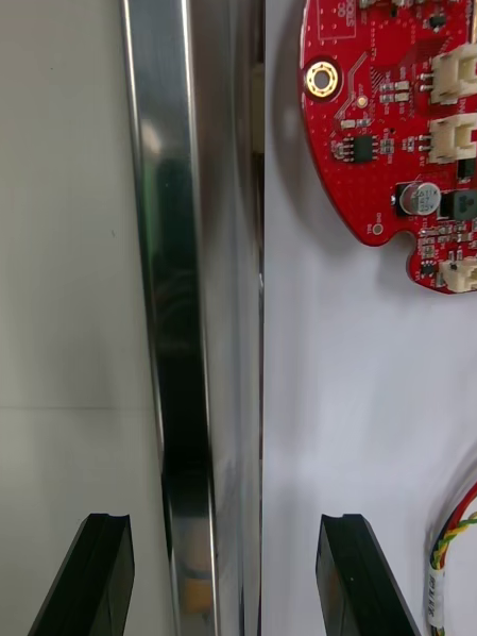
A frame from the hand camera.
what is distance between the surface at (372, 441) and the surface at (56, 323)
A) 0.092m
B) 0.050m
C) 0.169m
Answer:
A)
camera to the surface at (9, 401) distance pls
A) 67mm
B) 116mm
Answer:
B)
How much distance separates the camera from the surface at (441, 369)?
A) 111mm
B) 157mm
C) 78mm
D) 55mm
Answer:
A)
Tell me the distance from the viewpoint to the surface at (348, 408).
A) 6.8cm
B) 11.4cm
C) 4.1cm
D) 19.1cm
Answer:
B)
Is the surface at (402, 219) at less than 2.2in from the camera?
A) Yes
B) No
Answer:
B)
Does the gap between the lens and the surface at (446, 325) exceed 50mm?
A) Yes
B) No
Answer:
A)
